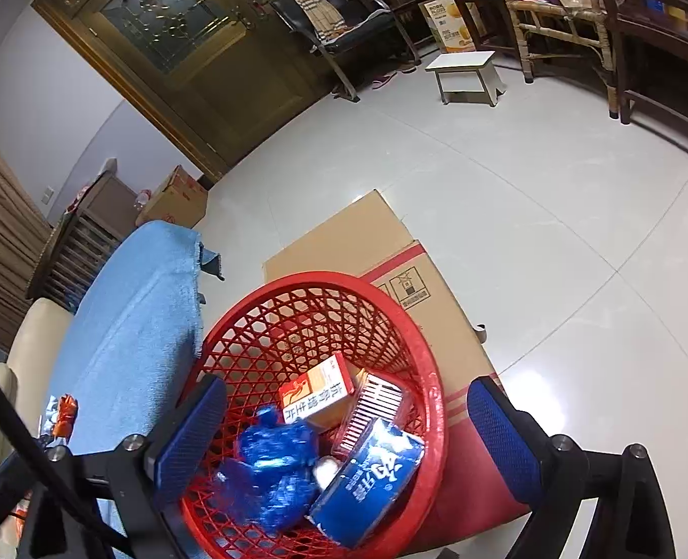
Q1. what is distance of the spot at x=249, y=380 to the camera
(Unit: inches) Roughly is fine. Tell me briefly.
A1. Along the camera's viewing axis, the spot at x=249, y=380 is 12 inches out.

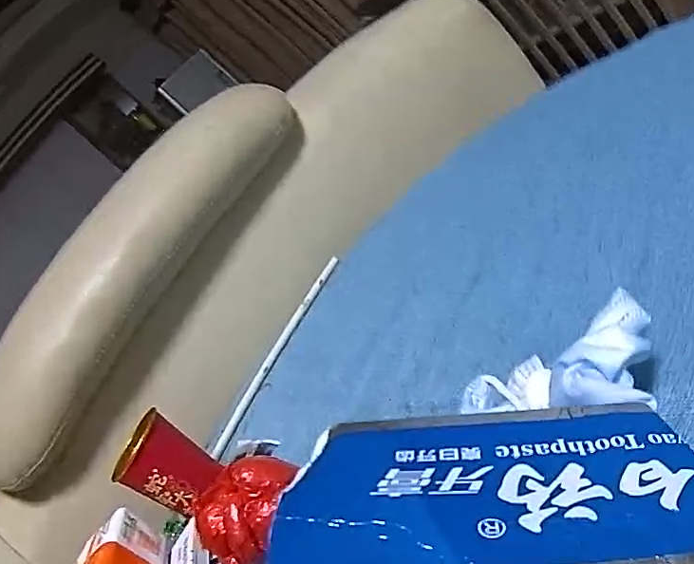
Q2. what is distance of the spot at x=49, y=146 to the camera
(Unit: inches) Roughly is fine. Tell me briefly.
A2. Along the camera's viewing axis, the spot at x=49, y=146 is 158 inches out.

